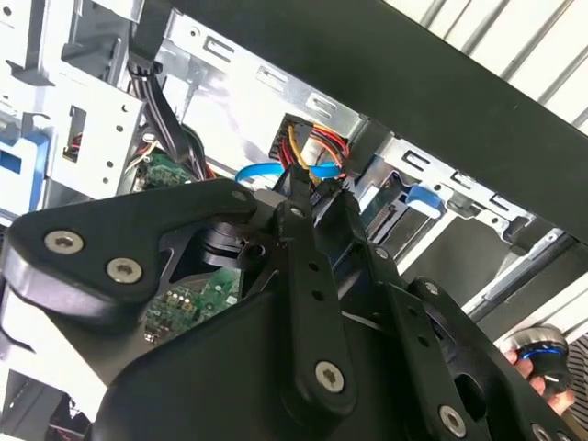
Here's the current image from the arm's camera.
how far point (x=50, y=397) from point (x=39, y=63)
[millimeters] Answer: It comes to 335 millimeters.
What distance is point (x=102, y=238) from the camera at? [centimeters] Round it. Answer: That's 8 centimeters.
